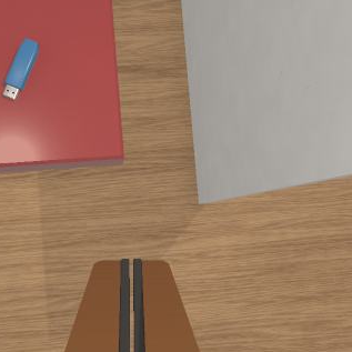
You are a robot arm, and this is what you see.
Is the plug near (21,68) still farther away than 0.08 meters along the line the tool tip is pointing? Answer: yes
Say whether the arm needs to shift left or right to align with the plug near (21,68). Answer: left
